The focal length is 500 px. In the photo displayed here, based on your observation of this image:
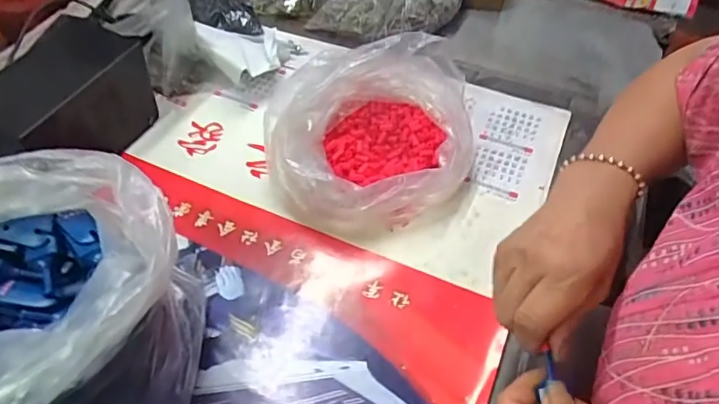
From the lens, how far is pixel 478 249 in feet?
1.627

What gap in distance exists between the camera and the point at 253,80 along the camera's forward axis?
24.67 inches

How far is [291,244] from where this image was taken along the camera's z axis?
50.1 cm

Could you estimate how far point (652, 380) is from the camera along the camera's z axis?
301 mm

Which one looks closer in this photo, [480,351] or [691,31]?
[480,351]

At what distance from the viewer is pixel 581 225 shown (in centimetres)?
33.3

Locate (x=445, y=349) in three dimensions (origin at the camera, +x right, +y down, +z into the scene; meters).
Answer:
(0.076, 0.131, 0.441)

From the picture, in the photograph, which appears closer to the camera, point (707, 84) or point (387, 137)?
point (707, 84)

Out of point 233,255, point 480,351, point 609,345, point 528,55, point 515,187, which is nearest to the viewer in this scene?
point 609,345

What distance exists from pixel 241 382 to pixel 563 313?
26.6cm

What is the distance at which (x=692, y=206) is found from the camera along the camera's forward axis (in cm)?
32.7

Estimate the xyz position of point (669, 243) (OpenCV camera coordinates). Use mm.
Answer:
(206, 28, 332)

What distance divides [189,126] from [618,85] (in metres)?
0.536

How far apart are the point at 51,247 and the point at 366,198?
0.259 metres

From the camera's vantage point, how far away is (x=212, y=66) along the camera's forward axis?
63.3 cm

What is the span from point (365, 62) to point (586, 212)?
0.293 m

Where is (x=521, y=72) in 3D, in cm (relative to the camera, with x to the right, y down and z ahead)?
(21.3, -17.0, 65.7)

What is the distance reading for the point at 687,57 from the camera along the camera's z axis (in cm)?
40.3

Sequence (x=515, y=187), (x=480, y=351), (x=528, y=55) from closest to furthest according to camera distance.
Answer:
1. (x=480, y=351)
2. (x=515, y=187)
3. (x=528, y=55)

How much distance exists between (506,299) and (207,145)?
15.46 inches

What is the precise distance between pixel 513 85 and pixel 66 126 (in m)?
0.519

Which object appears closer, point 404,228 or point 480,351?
point 480,351

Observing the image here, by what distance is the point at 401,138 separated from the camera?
559mm
